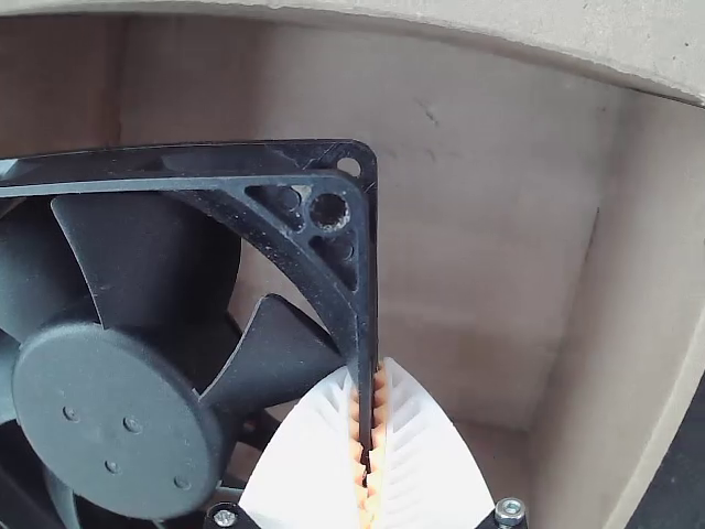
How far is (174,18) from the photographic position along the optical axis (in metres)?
0.180

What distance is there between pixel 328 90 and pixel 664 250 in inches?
4.38

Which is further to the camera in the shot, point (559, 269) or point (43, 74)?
point (559, 269)

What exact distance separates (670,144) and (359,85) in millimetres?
95

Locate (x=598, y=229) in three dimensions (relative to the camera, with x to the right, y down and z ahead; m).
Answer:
(0.072, -0.015, 0.172)

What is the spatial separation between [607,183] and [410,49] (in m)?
0.073

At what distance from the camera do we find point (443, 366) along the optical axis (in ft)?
0.654

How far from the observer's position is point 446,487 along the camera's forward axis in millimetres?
107

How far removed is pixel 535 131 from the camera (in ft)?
0.560

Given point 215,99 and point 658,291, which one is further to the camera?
point 215,99

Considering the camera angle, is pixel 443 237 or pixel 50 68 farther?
pixel 443 237

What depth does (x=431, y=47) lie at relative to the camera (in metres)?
0.170

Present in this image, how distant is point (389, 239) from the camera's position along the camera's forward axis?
0.190 metres

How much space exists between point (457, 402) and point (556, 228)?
0.069 m

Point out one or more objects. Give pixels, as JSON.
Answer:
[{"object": "fan", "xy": [121, 364]}]

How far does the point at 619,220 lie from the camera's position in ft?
0.506

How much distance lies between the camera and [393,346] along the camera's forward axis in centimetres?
20.0

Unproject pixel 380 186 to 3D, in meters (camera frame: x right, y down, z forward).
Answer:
(0.006, -0.028, 0.186)
